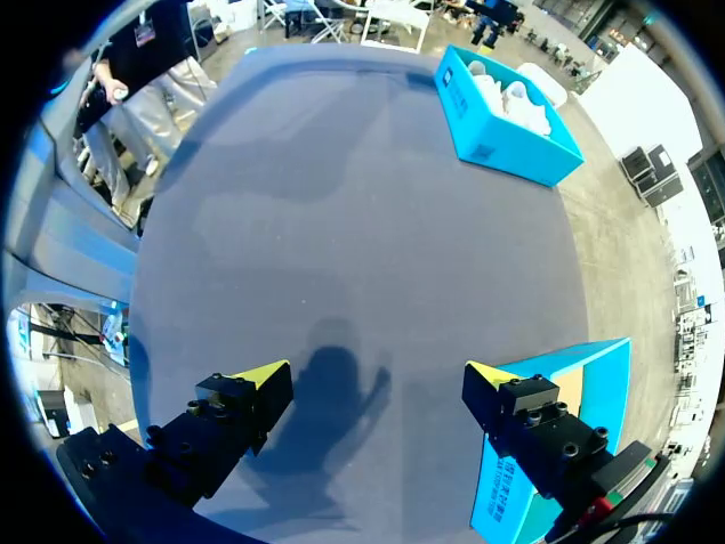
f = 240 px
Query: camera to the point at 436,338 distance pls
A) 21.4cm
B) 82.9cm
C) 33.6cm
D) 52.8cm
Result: C)
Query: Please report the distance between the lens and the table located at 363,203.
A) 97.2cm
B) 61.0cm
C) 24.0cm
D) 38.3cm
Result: D)
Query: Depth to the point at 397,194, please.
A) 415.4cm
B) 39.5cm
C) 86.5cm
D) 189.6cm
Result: B)
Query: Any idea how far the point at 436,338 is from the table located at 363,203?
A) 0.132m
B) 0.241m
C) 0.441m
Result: B)
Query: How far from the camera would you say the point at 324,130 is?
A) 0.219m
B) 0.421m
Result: B)
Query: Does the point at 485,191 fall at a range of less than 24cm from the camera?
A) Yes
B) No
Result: B)
